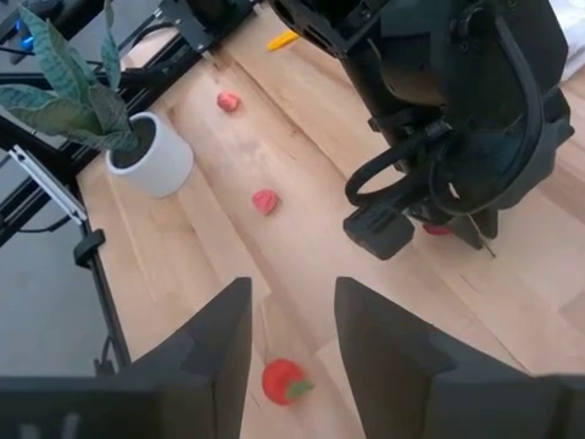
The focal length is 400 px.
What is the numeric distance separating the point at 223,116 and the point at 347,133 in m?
0.197

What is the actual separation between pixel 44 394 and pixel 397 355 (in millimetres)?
55

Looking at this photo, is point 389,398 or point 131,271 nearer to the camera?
point 389,398

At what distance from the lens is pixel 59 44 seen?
393mm

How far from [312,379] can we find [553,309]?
206 millimetres

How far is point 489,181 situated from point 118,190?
524 mm

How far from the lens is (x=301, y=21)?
239 millimetres

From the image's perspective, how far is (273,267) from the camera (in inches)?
17.05

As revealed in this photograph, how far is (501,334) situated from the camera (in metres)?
0.325

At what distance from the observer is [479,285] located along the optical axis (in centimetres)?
34.5

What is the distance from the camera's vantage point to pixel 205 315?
0.079 meters

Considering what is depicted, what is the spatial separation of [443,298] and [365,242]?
0.350 feet

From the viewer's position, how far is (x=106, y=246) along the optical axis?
0.560 m

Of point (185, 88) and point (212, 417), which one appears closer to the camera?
point (212, 417)

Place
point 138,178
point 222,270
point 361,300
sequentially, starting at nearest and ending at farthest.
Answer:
point 361,300, point 222,270, point 138,178

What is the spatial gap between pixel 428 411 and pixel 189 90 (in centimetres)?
63.3

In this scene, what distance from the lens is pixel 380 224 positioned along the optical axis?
30.1 centimetres

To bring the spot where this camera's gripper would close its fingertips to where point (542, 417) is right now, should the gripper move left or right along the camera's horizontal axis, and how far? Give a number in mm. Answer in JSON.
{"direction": "right", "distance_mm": 23}

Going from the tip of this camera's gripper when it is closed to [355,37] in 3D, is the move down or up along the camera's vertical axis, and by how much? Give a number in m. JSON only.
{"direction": "up", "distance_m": 0.125}

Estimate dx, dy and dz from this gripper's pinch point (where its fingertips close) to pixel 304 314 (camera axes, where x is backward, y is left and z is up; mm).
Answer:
(-288, -9, -76)

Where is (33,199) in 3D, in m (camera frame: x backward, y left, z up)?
(-0.663, 0.460, 0.036)

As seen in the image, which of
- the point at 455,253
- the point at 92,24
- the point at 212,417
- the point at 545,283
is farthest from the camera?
the point at 92,24

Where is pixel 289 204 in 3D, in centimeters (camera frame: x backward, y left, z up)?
(-45.7, 0.5, 1.7)

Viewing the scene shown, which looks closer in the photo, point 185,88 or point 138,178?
point 138,178

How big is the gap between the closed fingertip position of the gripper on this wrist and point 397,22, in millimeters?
169

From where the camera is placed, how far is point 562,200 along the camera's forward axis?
0.347 m

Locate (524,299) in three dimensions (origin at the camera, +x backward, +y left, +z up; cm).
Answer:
(-32.9, -18.5, -6.4)
